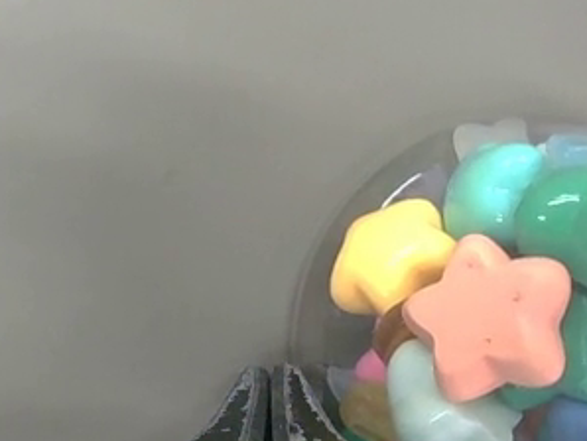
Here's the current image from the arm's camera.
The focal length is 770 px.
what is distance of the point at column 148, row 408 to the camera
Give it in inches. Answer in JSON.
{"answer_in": 5.7}
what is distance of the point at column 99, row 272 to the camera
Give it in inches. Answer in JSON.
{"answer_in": 5.4}
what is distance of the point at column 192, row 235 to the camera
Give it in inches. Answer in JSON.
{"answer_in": 5.6}
